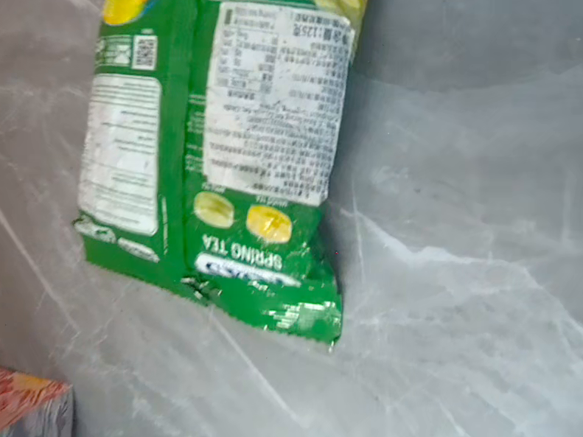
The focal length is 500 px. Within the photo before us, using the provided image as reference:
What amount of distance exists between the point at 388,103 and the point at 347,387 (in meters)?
0.10

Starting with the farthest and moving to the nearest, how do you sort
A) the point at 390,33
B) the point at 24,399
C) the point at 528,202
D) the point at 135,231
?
the point at 24,399 > the point at 135,231 > the point at 390,33 > the point at 528,202

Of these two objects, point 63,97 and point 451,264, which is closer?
point 451,264

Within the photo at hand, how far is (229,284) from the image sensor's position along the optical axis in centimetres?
19.8

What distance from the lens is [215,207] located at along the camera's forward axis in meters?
0.18

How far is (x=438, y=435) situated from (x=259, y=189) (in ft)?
0.33

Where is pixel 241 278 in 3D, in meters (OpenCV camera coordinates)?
(-0.019, 0.021, 0.189)

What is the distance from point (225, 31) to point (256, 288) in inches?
3.47

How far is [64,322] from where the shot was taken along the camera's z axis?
26.1 cm

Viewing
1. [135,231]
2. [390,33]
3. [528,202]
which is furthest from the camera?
[135,231]

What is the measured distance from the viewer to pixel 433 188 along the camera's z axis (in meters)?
0.17

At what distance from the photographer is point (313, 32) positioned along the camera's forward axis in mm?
162

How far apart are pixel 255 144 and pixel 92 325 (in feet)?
0.46

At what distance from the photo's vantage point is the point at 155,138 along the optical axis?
0.19 m

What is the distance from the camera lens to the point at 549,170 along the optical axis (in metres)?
0.16

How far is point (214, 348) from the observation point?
21.7 cm

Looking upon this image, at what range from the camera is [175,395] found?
22.7 cm

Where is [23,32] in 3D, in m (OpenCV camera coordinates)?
(-0.151, -0.099, 0.276)

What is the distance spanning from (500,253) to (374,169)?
5.1cm

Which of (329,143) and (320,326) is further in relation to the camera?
(320,326)

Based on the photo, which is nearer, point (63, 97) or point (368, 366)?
point (368, 366)

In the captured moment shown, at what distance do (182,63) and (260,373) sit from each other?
120mm

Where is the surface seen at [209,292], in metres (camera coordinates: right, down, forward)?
(-0.034, 0.029, 0.208)
